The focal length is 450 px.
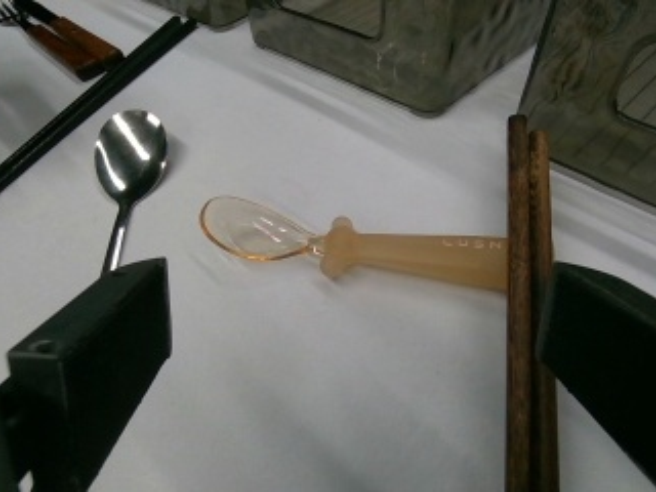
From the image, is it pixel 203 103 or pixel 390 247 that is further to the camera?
pixel 203 103

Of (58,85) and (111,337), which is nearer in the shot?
(111,337)

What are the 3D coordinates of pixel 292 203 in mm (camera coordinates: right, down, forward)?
(-16, -18, 197)

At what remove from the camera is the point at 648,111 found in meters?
0.19

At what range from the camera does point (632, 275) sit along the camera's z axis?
16.3 cm

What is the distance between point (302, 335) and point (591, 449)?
0.298 feet

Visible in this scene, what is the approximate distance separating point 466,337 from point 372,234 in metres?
0.05

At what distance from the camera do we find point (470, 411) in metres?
0.14

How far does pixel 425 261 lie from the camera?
0.527 ft

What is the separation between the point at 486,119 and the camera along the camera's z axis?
0.23m

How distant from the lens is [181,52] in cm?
30.2

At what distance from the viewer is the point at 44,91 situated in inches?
11.17

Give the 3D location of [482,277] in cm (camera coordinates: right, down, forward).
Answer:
(5.3, 1.1, 15.6)

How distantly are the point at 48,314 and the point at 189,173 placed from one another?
8.9 cm

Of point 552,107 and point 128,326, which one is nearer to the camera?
point 128,326

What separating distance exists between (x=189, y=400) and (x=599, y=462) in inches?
4.76

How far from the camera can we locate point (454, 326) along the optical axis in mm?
154

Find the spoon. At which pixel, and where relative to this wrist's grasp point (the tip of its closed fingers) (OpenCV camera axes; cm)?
(126, 162), offset (-10.1, -4.6, 9.6)
